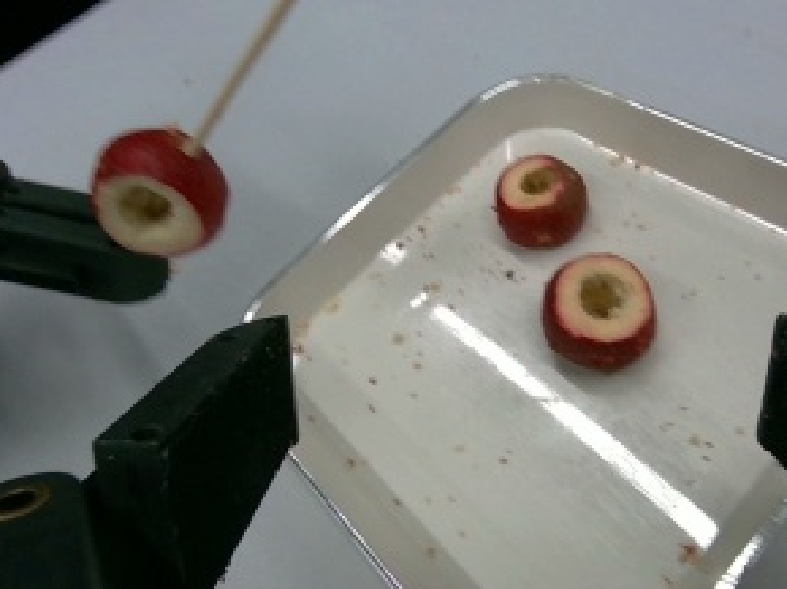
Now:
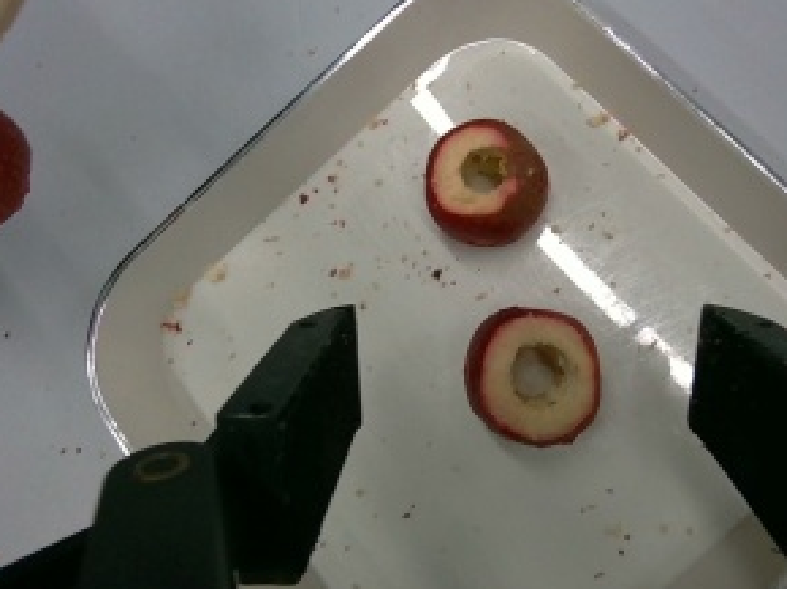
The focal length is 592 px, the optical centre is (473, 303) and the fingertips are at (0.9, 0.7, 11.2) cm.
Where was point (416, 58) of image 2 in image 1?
[480, 145]
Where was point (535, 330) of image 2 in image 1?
[594, 265]
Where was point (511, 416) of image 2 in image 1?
[584, 324]
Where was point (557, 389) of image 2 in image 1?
[619, 308]
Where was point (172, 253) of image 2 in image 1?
[301, 285]
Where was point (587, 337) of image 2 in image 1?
[636, 269]
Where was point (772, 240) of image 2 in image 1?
[768, 202]
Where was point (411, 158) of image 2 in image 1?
[482, 205]
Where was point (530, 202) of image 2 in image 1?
[575, 198]
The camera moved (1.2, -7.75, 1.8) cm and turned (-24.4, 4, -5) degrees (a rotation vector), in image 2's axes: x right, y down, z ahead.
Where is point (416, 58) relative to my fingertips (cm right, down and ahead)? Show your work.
In image 1: (480, 145)
Lens distortion: small
Corrected for the turn = (480, 145) rotated by (24.4, -4, 5) degrees = (465, -183)
Disparity in y = -183 - 58 = -241 px
Pixels from centre = -183 - 303 = -486 px
Depth = (focal length * move down - pixels from centre * move ahead) / disparity = (592 * (-7.75) - (-486) * 1.8) / (-241) = (-4588 - (-874.8)) / (-241) = -3713.2 / (-241) = 15.4 cm
Right of the camera = (x - centre x) * depth / focal length = (416 - 473) * 15.4 / 592 = -1.5 cm
Down from the camera = (y - centre y) * depth / focal length = (58 - 303) * 15.4 / 592 = -6.4 cm
Offset = (right, down, depth) - fingertips = (-1.5, -6.4, 15.4) - (0.9, 0.7, 11.2) = (-2.4, -7.1, 4.2) cm
Would the fingertips close on that exact spot? no
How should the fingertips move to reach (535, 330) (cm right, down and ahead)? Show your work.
In image 1: (594, 265)
Lens distortion: small
Corrected for the turn = (594, 265) rotated by (24.4, -4, 5) degrees = (578, 1)
Disparity in y = 1 - 330 = -329 px
Pixels from centre = 1 - 303 = -302 px
Depth = (focal length * move down - pixels from centre * move ahead) / disparity = (592 * (-7.75) - (-302) * 1.8) / (-329) = (-4588 - (-543.6)) / (-329) = -4044.4 / (-329) = 12.3 cm
Right of the camera = (x - centre x) * depth / focal length = (535 - 473) * 12.3 / 592 = 1.3 cm
Down from the camera = (y - centre y) * depth / focal length = (330 - 303) * 12.3 / 592 = 0.6 cm
Offset = (right, down, depth) - fingertips = (1.3, 0.6, 12.3) - (0.9, 0.7, 11.2) = (0.4, -0.1, 1.1) cm
Would the fingertips close on that exact spot? maybe
